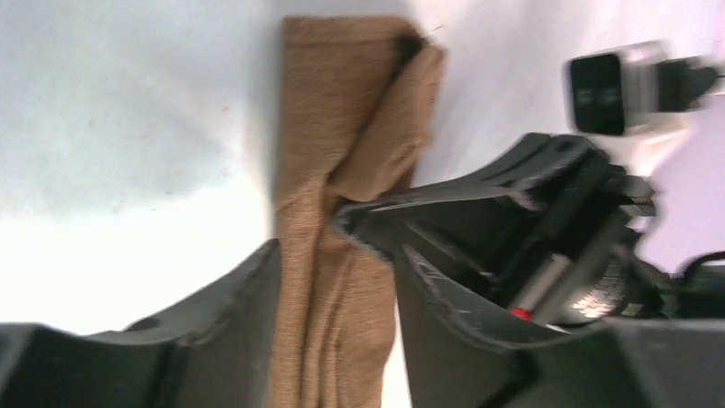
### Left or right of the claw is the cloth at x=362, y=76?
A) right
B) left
A) right

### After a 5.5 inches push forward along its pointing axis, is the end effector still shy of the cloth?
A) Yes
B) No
B) No

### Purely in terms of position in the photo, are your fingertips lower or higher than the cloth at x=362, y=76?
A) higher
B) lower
B) lower

